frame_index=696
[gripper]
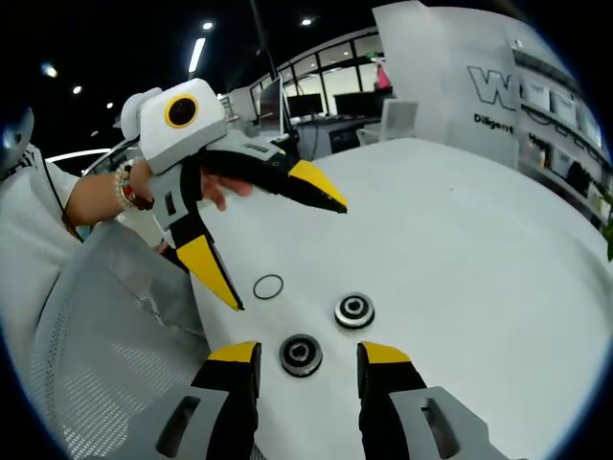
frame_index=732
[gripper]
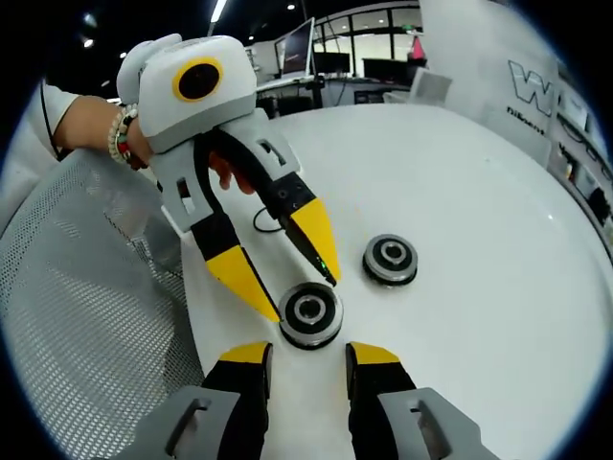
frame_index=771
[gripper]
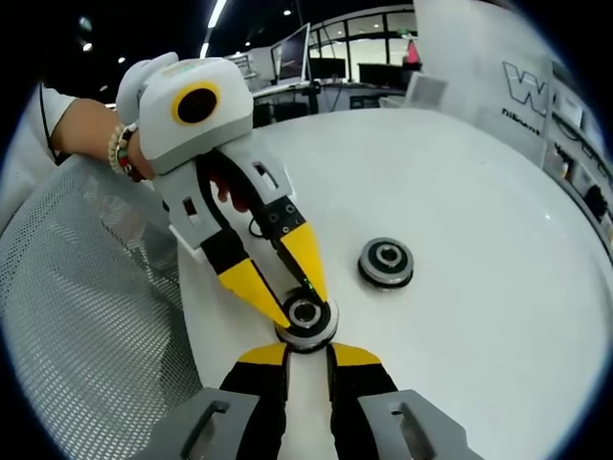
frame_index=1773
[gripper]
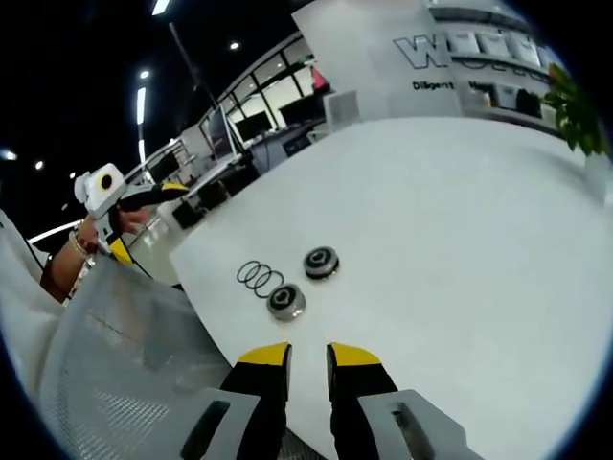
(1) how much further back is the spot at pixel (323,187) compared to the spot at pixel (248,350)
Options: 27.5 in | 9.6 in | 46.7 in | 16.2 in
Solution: 9.6 in
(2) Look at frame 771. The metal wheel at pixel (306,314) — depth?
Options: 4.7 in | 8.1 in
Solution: 4.7 in
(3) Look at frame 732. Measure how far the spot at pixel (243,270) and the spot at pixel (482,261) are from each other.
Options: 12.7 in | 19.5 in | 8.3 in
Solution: 8.3 in
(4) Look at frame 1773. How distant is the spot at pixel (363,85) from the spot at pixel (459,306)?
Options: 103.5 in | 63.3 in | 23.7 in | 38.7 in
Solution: 103.5 in
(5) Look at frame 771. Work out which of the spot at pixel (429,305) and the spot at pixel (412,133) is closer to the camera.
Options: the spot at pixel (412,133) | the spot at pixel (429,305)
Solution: the spot at pixel (429,305)
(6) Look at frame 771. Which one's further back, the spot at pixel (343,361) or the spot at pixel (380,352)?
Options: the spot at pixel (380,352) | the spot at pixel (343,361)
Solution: the spot at pixel (380,352)
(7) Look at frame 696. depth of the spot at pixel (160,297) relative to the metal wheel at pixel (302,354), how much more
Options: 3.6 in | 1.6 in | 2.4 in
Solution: 2.4 in
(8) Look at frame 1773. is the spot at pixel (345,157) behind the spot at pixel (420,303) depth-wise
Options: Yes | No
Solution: Yes
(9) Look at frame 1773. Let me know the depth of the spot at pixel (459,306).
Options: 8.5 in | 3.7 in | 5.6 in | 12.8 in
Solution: 5.6 in
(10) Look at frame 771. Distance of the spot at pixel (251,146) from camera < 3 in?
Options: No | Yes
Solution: No
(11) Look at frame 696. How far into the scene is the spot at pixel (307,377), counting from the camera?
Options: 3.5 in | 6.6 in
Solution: 6.6 in
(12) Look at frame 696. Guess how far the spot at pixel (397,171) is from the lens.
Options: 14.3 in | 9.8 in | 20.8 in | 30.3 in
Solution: 20.8 in
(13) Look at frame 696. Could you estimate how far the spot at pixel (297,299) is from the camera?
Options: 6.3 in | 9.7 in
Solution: 9.7 in
